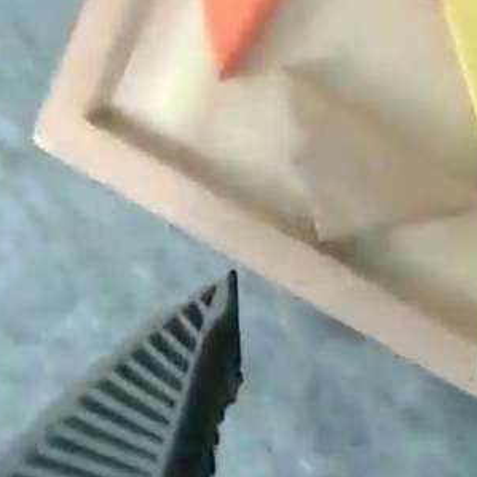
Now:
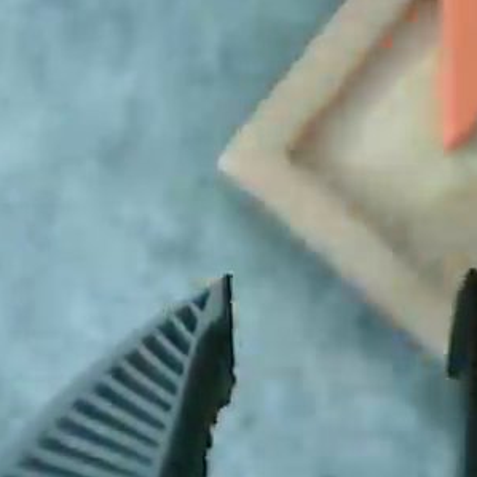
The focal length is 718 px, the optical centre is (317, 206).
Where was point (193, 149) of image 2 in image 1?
[20, 56]
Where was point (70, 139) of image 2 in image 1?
out of view
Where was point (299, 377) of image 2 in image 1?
[162, 259]
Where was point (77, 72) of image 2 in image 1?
out of view
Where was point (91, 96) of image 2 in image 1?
out of view
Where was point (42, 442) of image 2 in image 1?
on the gripper
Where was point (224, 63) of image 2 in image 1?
out of view
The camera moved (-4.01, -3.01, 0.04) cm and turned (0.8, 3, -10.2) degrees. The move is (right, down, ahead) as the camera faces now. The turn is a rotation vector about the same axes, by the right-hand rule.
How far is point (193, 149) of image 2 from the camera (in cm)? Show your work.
Same point in image 1: (20, 56)
Lens distortion: small
Without the rotation = (20, 56) rotated by (-0.8, -3, 10.2) degrees = (8, 9)
Shift in x = 8 - 193 = -185 px
Pixels from centre = 8 - 317 = -309 px
Depth = (focal length * move right - pixels from centre * move ahead) / shift = (718 * (-4.01) - (-309) * 0.04) / (-185) = (-2879.18 - (-12.36)) / (-185) = -2866.82 / (-185) = 15.5 cm
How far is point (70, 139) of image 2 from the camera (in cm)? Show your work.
Same point in image 1: out of view, so can't triangulate
Depth by eye: about 16.1 cm
